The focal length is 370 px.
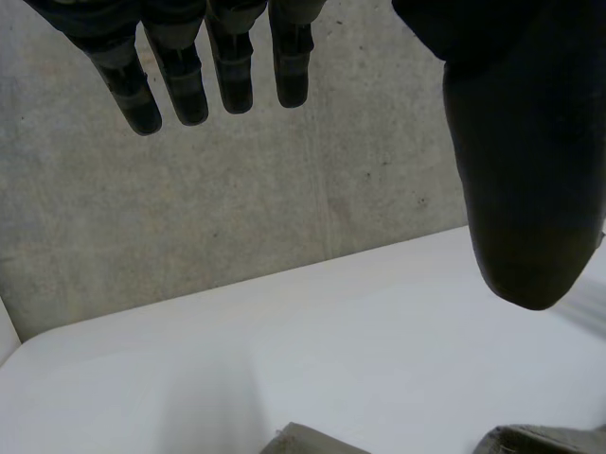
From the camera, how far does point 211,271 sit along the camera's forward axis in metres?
0.694

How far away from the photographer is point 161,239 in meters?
0.657

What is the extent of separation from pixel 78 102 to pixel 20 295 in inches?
13.36

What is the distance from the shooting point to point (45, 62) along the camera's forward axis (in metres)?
0.553

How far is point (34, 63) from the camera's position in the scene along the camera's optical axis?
0.550 metres

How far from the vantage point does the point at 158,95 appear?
59.9 cm

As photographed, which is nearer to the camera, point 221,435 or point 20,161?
point 221,435

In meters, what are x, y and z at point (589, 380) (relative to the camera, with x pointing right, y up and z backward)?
(0.289, -0.153, -0.373)

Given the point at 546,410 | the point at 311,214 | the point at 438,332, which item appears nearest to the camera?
the point at 546,410

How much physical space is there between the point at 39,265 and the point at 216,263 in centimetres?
29.1

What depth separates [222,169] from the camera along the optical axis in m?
0.654

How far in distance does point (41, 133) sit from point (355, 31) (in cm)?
54.5

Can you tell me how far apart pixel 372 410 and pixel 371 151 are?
1.593 ft

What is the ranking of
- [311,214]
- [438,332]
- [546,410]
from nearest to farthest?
[546,410], [438,332], [311,214]

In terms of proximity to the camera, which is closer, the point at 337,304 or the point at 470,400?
the point at 470,400

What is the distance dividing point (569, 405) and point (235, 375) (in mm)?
342

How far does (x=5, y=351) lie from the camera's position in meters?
0.575

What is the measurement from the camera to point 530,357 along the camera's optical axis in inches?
16.13

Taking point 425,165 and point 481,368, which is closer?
point 481,368

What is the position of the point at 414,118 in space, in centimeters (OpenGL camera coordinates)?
(21.4, 21.7, -72.0)

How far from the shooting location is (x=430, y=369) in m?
0.408

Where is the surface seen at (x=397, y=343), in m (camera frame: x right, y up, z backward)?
(0.114, -0.139, -0.454)

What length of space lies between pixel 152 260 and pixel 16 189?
0.234 m
